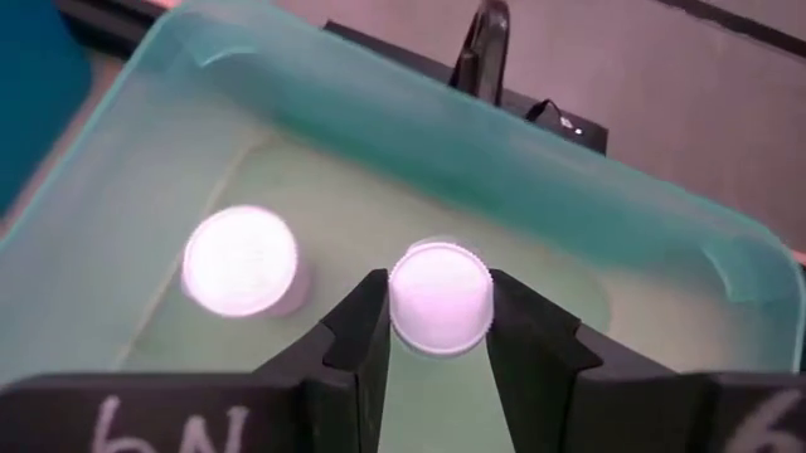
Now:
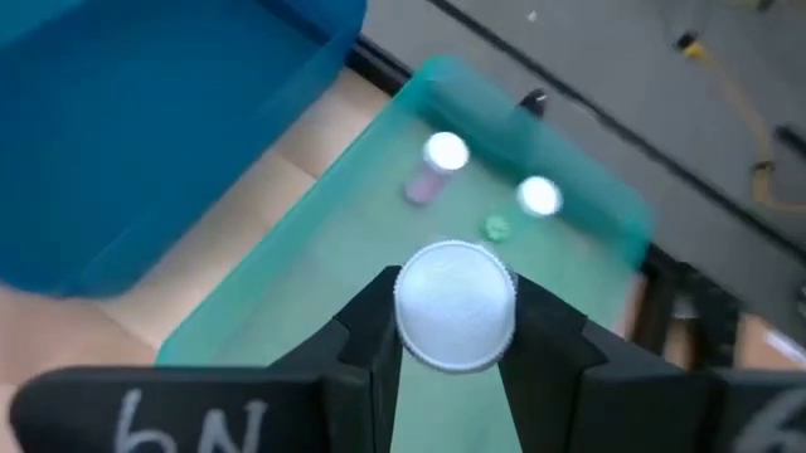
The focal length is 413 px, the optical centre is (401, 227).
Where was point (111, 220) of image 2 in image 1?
out of view
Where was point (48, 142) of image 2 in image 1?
out of view
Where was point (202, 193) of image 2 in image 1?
out of view
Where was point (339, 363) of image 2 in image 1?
on the gripper
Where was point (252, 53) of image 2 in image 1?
out of view
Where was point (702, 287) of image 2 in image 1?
out of view
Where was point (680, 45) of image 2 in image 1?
out of view
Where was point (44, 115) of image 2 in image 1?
out of view
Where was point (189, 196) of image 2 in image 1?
out of view
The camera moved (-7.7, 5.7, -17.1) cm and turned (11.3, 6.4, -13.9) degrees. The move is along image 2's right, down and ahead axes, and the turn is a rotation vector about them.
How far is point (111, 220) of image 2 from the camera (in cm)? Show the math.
Match in image 1: out of view, so can't triangulate
Depth ≈ 24.4 cm
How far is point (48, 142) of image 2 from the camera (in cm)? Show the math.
Match in image 1: out of view, so can't triangulate
Depth ≈ 25.0 cm
